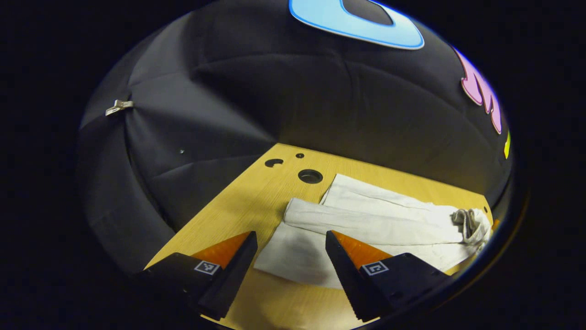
Operator: Which one's nearer, pixel (241,162) or pixel (300,274)?
Robot: pixel (300,274)
Operator: closest to cam between pixel (372,260) and pixel (307,97)?
Robot: pixel (372,260)
Operator: What depth would a depth sensor at the camera report for pixel (199,235)? In centimeters, please. Just the number.
Robot: 16.0
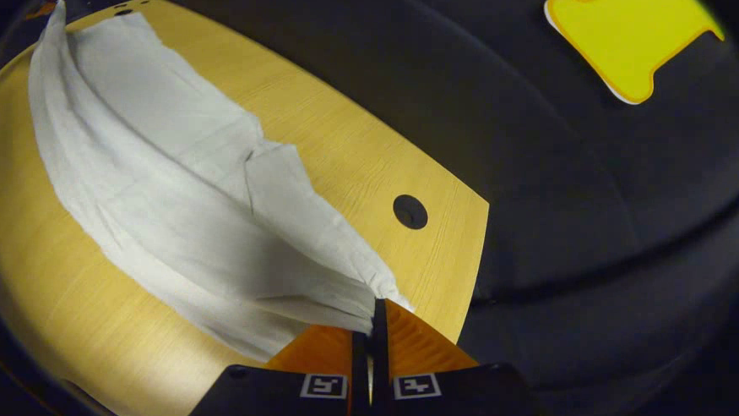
Operator: Which one's nearer, pixel (471,114) or pixel (412,227)?
Robot: pixel (471,114)
Operator: closest to cam between pixel (315,148) and pixel (564,66)?
Robot: pixel (564,66)
Operator: What depth would a depth sensor at the camera report for pixel (205,32)? In centimeters, please. Just the number.
Robot: 33.7
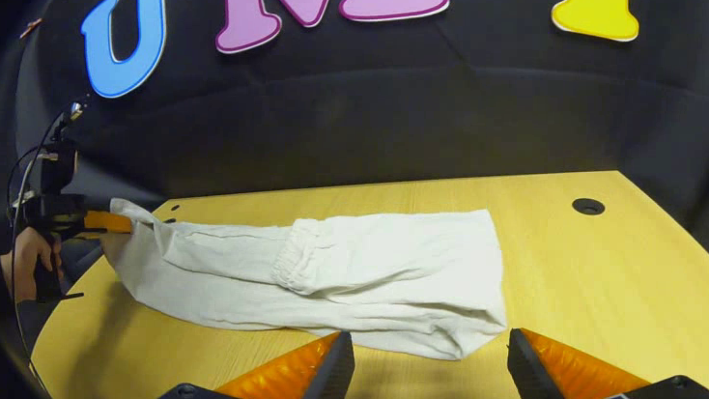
Operator: Which one's nearer, pixel (291,249) or pixel (302,207)?
Robot: pixel (291,249)
Operator: closest to cam between pixel (494,335) and pixel (479,91)?
Robot: pixel (494,335)
Operator: What depth would a depth sensor at the camera report for pixel (214,398)? In centimeters, please. Just the number.
Robot: 7.4
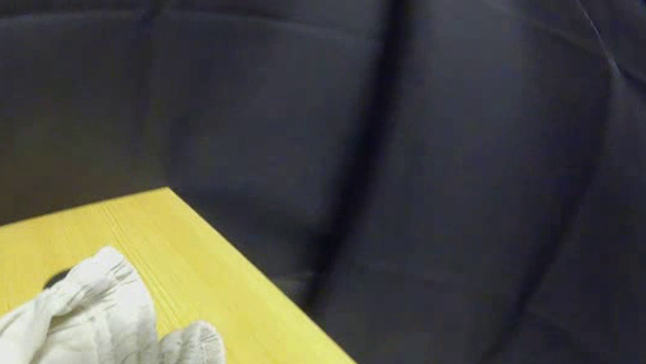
Operator: Which one's nearer, pixel (37,187) or pixel (391,286)?
Robot: pixel (37,187)
Operator: closest to cam between pixel (44,130) and pixel (448,349)?
Robot: pixel (44,130)
Operator: What depth would a depth sensor at the camera report for pixel (265,213)? In centimeters, please. Just the number.
Robot: 48.0
